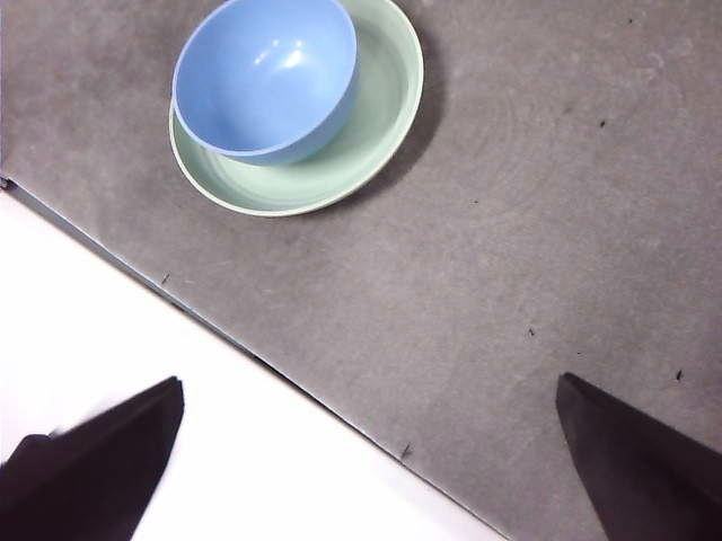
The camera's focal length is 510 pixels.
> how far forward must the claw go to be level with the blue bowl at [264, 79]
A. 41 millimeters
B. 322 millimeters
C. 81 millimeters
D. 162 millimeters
B
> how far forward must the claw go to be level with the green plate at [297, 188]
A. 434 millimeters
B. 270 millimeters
B
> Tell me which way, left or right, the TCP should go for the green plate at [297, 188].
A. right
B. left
B
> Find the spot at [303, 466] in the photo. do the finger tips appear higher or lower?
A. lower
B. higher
B
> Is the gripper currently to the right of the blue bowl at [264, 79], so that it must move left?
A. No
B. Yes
B
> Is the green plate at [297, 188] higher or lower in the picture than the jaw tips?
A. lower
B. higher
B
